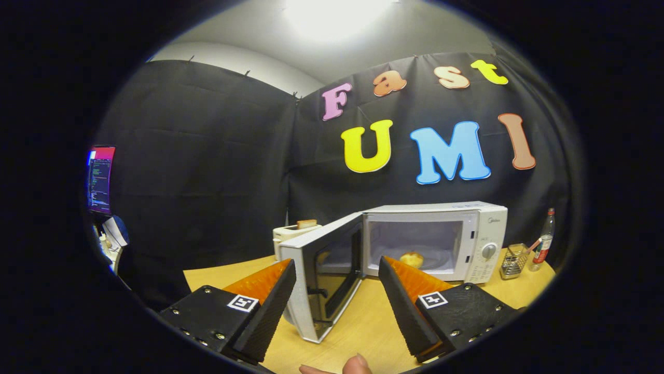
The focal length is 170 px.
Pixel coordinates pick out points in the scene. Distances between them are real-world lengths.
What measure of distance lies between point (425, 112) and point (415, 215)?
2.090ft

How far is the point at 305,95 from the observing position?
1262 mm

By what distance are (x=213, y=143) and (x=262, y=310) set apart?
1.039 m

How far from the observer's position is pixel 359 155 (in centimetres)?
88.5

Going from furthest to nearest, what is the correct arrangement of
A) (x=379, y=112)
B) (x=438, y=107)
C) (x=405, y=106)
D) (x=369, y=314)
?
(x=379, y=112)
(x=405, y=106)
(x=438, y=107)
(x=369, y=314)

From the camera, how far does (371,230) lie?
48.0 centimetres

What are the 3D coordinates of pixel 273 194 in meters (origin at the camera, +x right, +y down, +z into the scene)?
(-0.409, 0.004, 1.054)

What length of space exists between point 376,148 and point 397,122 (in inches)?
7.77

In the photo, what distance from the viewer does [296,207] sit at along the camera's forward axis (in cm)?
109.7

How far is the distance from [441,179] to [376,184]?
31.6 cm

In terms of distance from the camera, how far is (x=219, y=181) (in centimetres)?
79.0

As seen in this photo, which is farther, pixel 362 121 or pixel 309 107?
pixel 309 107

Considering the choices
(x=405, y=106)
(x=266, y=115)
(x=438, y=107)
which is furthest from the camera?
(x=266, y=115)

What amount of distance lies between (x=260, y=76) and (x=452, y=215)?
2.170m

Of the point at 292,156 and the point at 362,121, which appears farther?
the point at 292,156

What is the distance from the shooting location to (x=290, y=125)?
1175mm

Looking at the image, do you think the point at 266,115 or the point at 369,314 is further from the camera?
the point at 266,115

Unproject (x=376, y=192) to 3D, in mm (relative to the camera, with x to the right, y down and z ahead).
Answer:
(197, -6, 822)

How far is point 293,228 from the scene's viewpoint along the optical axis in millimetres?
663

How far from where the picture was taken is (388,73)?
777 mm

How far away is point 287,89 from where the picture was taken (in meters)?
1.623

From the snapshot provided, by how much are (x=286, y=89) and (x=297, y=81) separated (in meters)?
0.322

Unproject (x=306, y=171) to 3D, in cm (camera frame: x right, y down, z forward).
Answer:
(-19.5, -16.5, 107.5)
